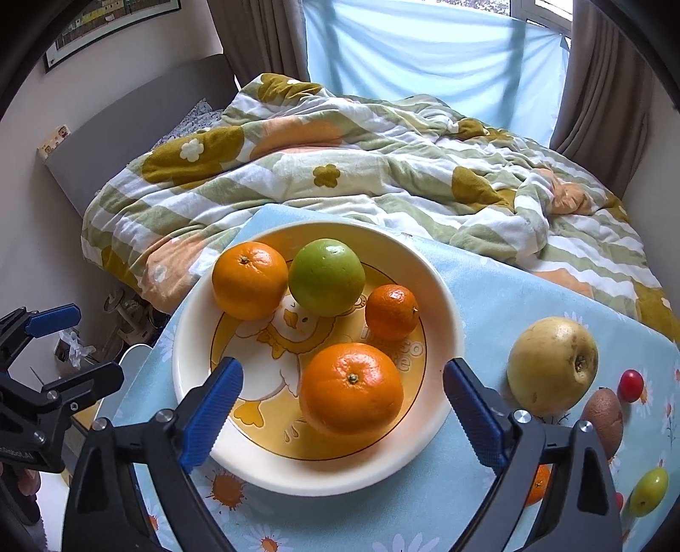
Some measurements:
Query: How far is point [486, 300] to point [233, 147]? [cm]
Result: about 73.2 cm
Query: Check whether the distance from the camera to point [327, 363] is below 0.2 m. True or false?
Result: true
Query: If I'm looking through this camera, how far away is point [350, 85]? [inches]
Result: about 42.8 in
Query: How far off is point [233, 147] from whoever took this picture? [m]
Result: about 0.622 m
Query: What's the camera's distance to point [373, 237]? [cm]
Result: about 20.2 cm
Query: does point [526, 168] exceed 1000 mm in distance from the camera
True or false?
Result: false
